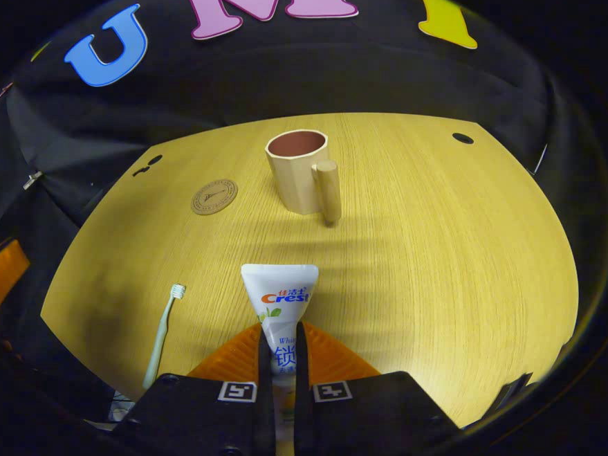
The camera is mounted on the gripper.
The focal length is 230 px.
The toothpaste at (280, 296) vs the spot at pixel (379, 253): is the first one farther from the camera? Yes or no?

No.

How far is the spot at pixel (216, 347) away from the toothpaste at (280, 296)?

That's roughly 0.137m.

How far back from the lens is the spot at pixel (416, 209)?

Maybe 0.274m.

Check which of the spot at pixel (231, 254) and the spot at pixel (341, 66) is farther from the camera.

The spot at pixel (341, 66) is farther.

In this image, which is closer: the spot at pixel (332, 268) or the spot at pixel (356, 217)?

The spot at pixel (332, 268), it seems.

